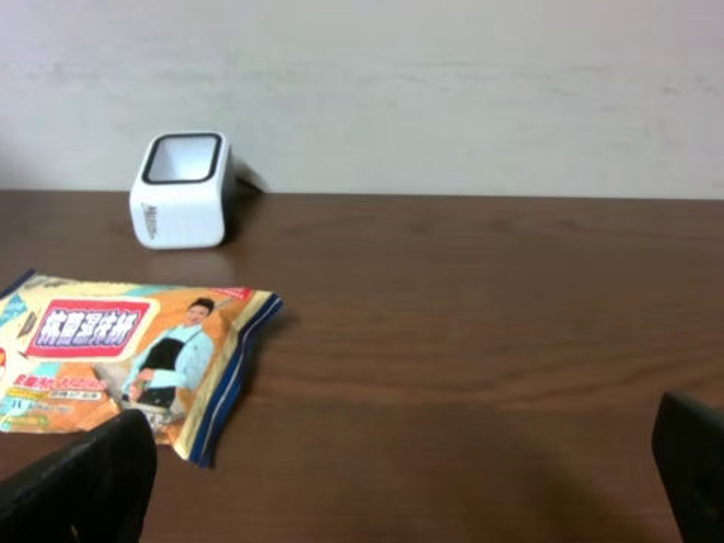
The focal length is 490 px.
[request] Seen through the back of a slide of this image, which side holds the white barcode scanner, left or right?
[reply] right
[request] A laser rangefinder at the camera fires one pulse that strikes both the white barcode scanner and the printed snack pouch. Does the reflection off the white barcode scanner come back earlier?
[reply] no
[request] Suppose the gripper grabbed at its current spot and missed the white barcode scanner; from the camera's view, was the miss to the right or left of the white barcode scanner?
[reply] right
[request] With only the camera's flash lighting them and equally reflective surfaces, which should I tell someone will look dimmer, the white barcode scanner or the printed snack pouch?
[reply] the white barcode scanner
[request] Relative to the printed snack pouch, is a leftward gripper move in the camera view a move away from or toward it?
[reply] toward
